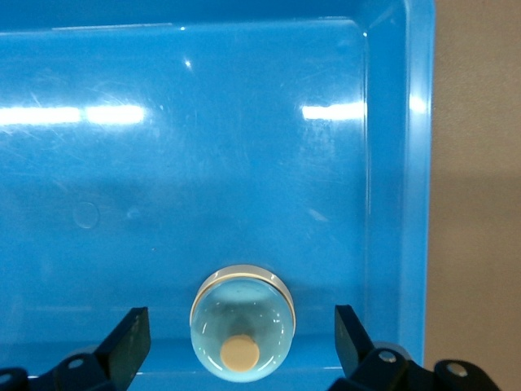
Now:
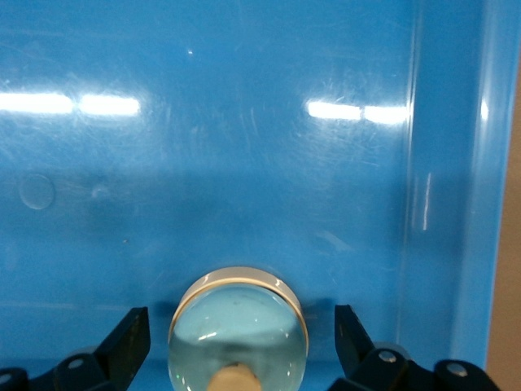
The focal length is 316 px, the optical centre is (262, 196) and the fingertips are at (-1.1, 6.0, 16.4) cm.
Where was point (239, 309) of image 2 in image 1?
[241, 295]
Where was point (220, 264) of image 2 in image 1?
[226, 263]
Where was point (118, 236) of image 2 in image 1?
[147, 246]
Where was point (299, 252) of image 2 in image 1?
[287, 250]
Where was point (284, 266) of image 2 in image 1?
[276, 262]
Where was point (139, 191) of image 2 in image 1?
[162, 210]
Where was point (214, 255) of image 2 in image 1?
[222, 256]
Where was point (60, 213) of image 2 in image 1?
[103, 229]
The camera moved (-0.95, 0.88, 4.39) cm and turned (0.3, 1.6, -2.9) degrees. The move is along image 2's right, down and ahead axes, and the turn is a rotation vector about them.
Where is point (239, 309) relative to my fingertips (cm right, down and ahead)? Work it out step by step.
In image 1: (241, 295)
Lens distortion: small
With the camera's turn undone = (241, 295) rotated by (-0.3, -1.6, 2.9) degrees = (227, 296)
Shift in y = 296 - 309 = -13 px
Pixels from centre = 296 - 196 = 100 px
Depth = (focal length * move down - pixels from centre * move ahead) / shift = (316 * 0.88 - 100 * 4.39) / (-13) = (278.08 - 439) / (-13) = -160.92 / (-13) = 12.4 cm
Right of the camera = (x - centre x) * depth / focal length = (239 - 262) * 12.4 / 316 = -0.9 cm
Down from the camera = (y - centre y) * depth / focal length = (309 - 196) * 12.4 / 316 = 4.4 cm
From the fingertips = (right, down, depth) - fingertips = (-0.9, 4.4, 12.4) - (-1.1, 6.0, 16.4) = (0.2, -1.6, -4.0) cm
Would closing now pinch that exact spot? no
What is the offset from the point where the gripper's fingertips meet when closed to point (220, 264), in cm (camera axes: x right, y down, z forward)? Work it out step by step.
In image 1: (226, 263)
Lens distortion: small
With the camera's turn undone = (226, 263) rotated by (-0.3, -1.6, 2.9) degrees = (214, 263)
Shift in x = 214 - 220 = -6 px, too small to triangulate
Estimated depth ~ 15.0 cm
Right of the camera = (x - centre x) * depth / focal length = (220 - 262) * 15.0 / 316 = -2.0 cm
Down from the camera = (y - centre y) * depth / focal length = (264 - 196) * 15.0 / 316 = 3.2 cm
From the fingertips = (right, down, depth) - fingertips = (-2.0, 3.2, 15.0) - (-1.1, 6.0, 16.4) = (-0.9, -2.8, -1.4) cm
Would closing now pinch that exact spot? no
